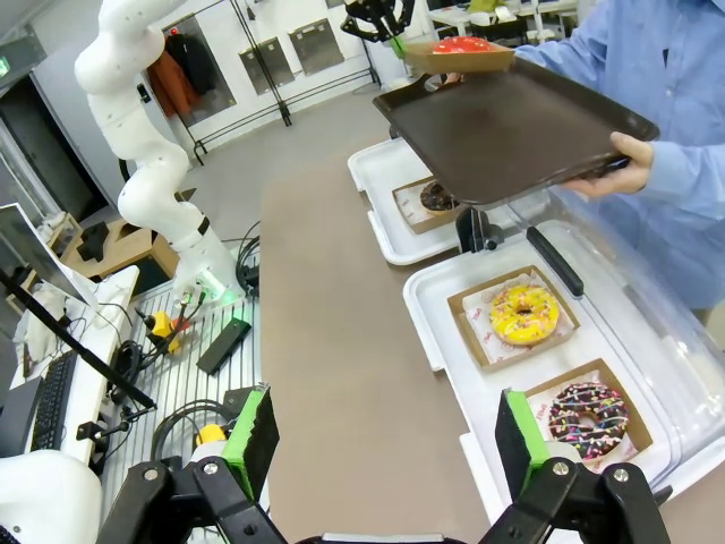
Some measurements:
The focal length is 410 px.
(1) Are the camera and the spot at pixel [528, 277] separated by more than 0.4 m?
Solution: yes
(2) Are the camera and the spot at pixel [170, 122] separated by more than 2 m?
Solution: yes
(3) Are the camera and the spot at pixel [344, 198] separated by more than 0.63 m?
Solution: yes
(4) Are the camera and the spot at pixel [222, 111] separated by more than 7 m?
Solution: no
(5) Are the camera and the spot at pixel [565, 142] separated by more than 0.3 m?
Solution: yes
(6) Are the camera and the spot at pixel [182, 91] separated by more than 2 m?
Solution: yes
(7) What's the distance between the spot at pixel [222, 111] and the spot at pixel [283, 100] (meters)?
Solution: approx. 0.66 m
(8) Estimate the camera's range to the spot at pixel [283, 100]. Use meters.
Solution: approx. 3.98 m
